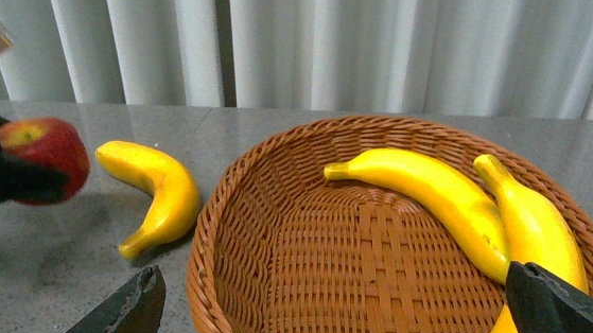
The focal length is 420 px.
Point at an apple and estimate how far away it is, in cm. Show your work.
Location: (48, 142)
Edge pixels: (19, 121), (85, 179)
Size in pixels = √((85 − 19)² + (179 − 121)²) = 88 px
Actual size ≈ 6.4 cm
Depth = focal length × actual size / size in pixels = 420 × 6.4 / 88 = 30.5 cm
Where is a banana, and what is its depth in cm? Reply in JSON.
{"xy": [146, 169], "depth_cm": 39.3}
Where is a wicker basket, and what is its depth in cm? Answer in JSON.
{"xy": [341, 308], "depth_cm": 28.3}
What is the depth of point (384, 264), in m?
0.318
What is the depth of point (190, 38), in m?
0.607
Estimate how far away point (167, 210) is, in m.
0.345
